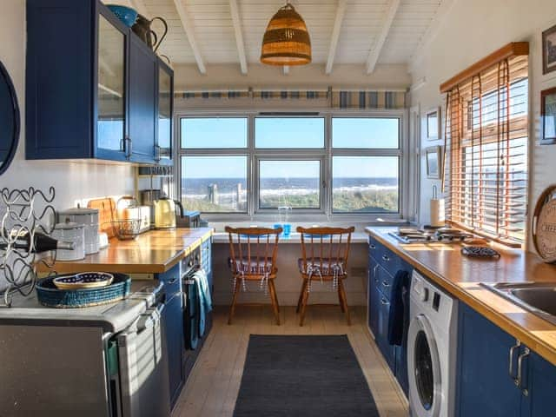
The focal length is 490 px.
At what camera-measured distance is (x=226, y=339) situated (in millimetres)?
3898

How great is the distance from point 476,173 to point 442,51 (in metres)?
1.27

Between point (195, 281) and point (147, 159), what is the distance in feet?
3.05

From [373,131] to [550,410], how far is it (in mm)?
4067

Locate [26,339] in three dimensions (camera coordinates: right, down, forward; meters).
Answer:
(-0.86, 0.45, 1.69)

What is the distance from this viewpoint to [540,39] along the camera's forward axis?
250 cm

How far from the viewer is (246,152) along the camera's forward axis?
5.08 m

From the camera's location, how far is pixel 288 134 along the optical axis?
5078mm

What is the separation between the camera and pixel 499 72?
2.87 metres

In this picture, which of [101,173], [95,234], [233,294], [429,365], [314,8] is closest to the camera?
[429,365]

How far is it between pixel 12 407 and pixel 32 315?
1.02 ft

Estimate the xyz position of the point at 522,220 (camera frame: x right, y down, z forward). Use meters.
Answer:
(1.34, 0.06, 2.70)

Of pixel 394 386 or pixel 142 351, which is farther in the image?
pixel 394 386

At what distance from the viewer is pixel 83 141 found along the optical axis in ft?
7.82

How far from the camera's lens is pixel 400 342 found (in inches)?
108

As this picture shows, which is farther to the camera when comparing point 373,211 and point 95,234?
point 373,211

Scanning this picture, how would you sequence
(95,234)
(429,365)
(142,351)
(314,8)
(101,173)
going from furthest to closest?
(314,8) > (101,173) > (95,234) > (429,365) > (142,351)

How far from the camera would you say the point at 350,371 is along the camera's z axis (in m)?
3.26

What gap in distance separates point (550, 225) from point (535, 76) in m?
0.79

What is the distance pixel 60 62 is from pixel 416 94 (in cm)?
337

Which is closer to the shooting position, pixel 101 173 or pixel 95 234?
pixel 95 234

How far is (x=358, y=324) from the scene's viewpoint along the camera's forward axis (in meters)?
4.27

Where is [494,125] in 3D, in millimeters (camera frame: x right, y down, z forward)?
(1335, -511, 3039)
